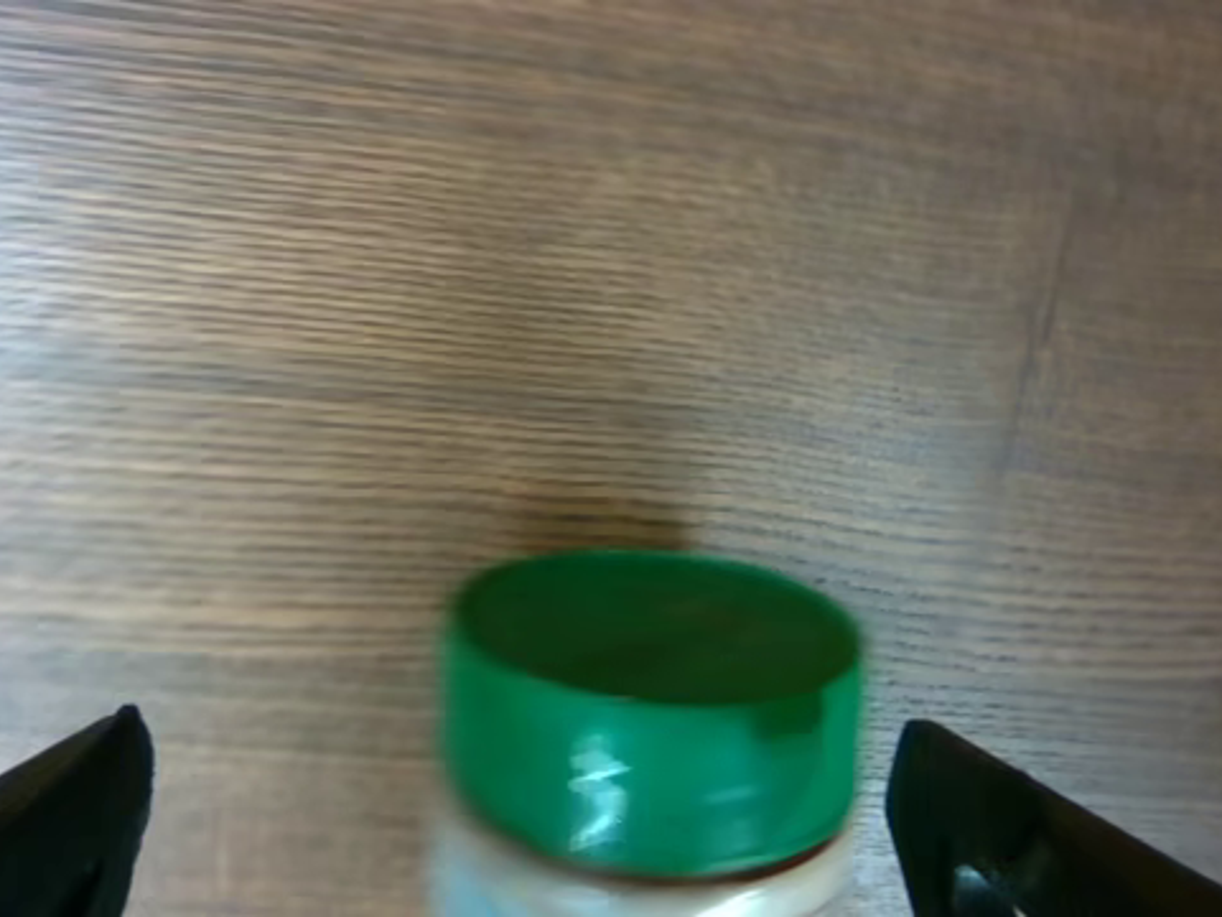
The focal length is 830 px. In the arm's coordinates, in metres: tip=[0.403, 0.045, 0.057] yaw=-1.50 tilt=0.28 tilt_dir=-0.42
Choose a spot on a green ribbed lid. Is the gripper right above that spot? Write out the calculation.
Green ribbed lid: at (655, 666)
Going straight down, the gripper lands at: (494, 657)
Gap right in the picture ≈ 0.024 m
Gap up in the picture ≈ -0.001 m
Picture right, in the arm's axes = (cos(yaw), sin(yaw)) = (cos(-1.50), sin(-1.50)) = (0.071, -0.997)
Picture up, in the arm's axes = (-sin(yaw), cos(yaw)) = (0.997, 0.071)
Move = gap right × picture right + gap up × picture up = 0.024 × (0.071, -0.997) + (-0.001) × (0.997, 0.071) = (0.001, -0.024) m
Target = tip + move = (0.403, 0.045) + (0.001, -0.024) = (0.404, 0.021) m
Length of the move = √(0.001² + (-0.024)²) = 0.024 m
Lined up (within 0.02 m)? 0.024 ≥ 0.02, so no
